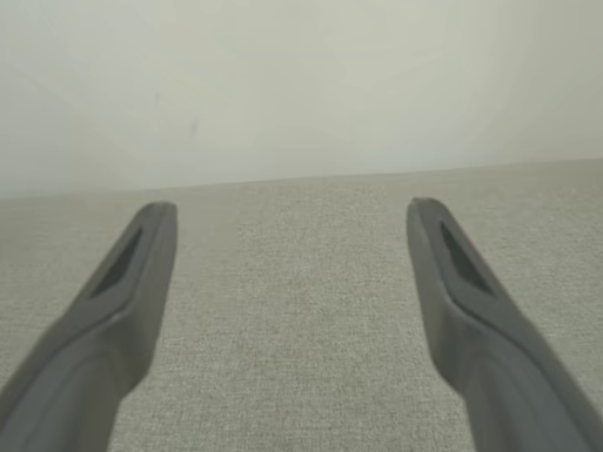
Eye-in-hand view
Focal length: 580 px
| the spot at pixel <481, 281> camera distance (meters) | 0.091 |
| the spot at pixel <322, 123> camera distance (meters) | 0.607 |
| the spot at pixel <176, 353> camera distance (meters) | 0.289 |
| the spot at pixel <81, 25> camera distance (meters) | 0.571 |
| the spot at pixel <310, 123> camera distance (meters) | 0.607 |
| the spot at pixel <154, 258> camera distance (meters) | 0.099 |
